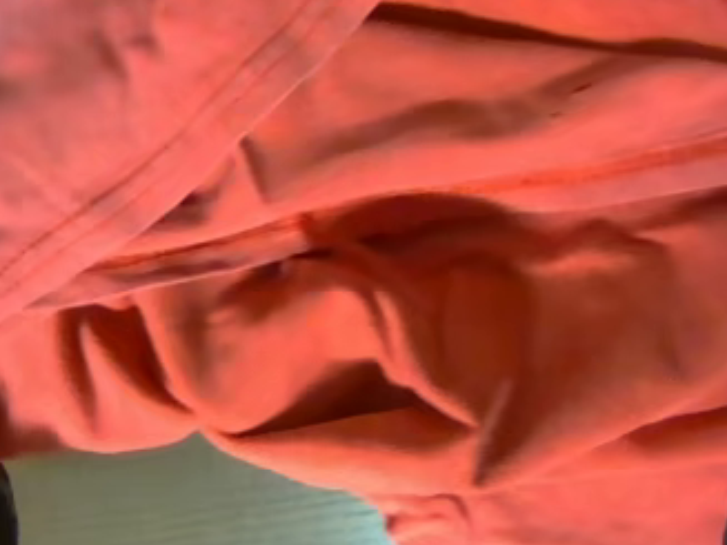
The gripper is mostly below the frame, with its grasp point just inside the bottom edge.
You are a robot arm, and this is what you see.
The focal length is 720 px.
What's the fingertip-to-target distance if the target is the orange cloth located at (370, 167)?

approx. 4.7 in

